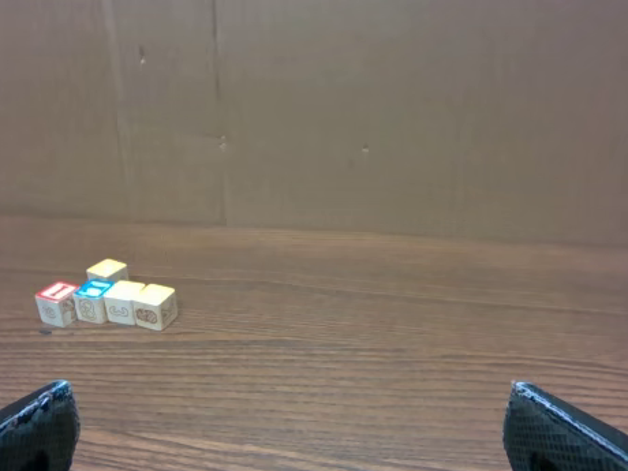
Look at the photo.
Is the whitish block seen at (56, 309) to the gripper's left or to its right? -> left
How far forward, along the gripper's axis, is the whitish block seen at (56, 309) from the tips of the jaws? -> 280 mm
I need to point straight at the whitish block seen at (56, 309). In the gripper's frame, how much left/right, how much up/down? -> left 221 mm; down 158 mm
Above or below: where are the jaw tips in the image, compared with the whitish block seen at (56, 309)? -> below
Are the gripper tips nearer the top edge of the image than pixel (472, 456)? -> yes
